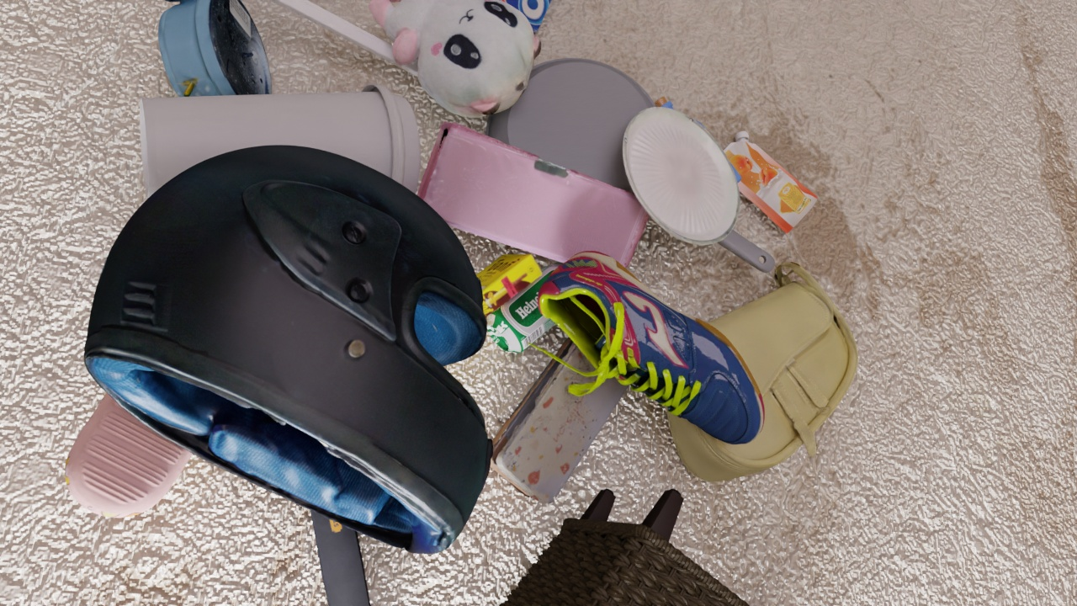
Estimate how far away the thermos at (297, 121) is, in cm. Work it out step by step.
Edge pixels: (141, 142), (419, 137)
Real span across the line of sight ~ 24.9 cm
Apparent span = sqrt((419 - 141)**2 + (142 - 137)**2) = 278 px
Focal length ~ 770 px
Distance = focal length * real span / apparent span = 770 * 24.9 / 278 = 69.0 cm
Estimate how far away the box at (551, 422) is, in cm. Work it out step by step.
Edge pixels: (590, 366), (507, 481)
Real span across the line of sight ~ 14.2 cm
Apparent span = sqrt((590 - 507)**2 + (481 - 366)**2) = 142 px
Distance = focal length * real span / apparent span = 770 * 14.2 / 142 = 77.0 cm
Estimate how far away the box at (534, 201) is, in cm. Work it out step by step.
Edge pixels: (427, 163), (636, 246)
Real span across the line of sight ~ 21.8 cm
Apparent span = sqrt((636 - 427)**2 + (246 - 163)**2) = 225 px
Distance = focal length * real span / apparent span = 770 * 21.8 / 225 = 74.6 cm
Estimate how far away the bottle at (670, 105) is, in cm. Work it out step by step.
Edge pixels: (658, 98), (741, 176)
Real span across the line of sight ~ 13.0 cm
Apparent span = sqrt((741 - 658)**2 + (176 - 98)**2) = 114 px
Distance = focal length * real span / apparent span = 770 * 13.0 / 114 = 87.8 cm
